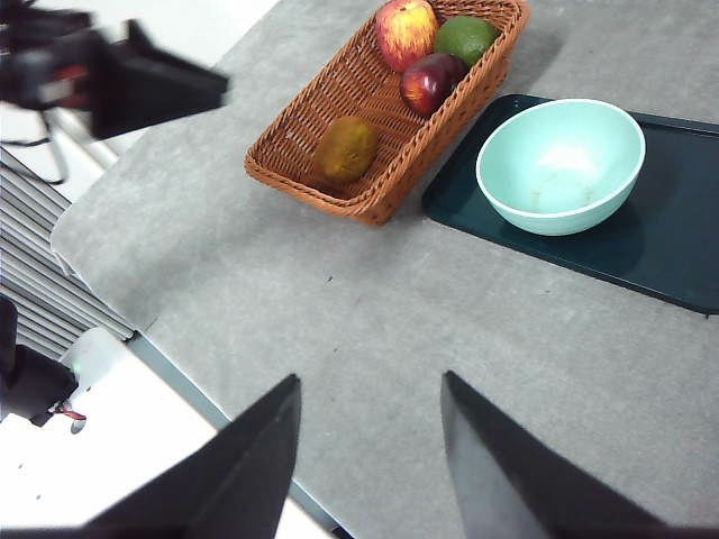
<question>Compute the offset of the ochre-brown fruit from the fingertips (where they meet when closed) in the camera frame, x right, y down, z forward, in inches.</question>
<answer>(-0.9, -5.8, 14.6)</answer>
